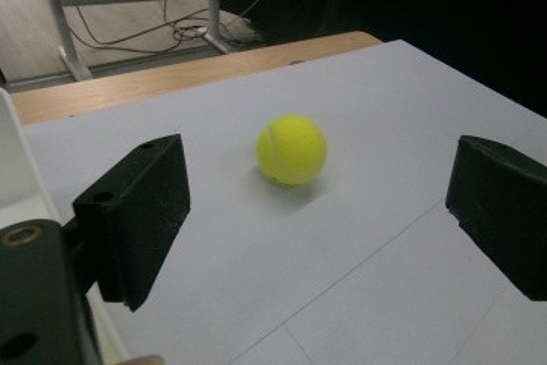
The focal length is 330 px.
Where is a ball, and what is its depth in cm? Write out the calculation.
Position in the image: (292, 149)
Edge pixels: (256, 149), (327, 149)
Size in pixels = 327 - 256 = 71 px
Actual size ~ 6.4 cm
Depth = focal length * actual size / size in pixels = 330 * 6.4 / 71 = 29.7 cm
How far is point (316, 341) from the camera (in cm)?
22.4
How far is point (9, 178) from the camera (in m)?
0.242
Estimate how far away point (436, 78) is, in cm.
56.8
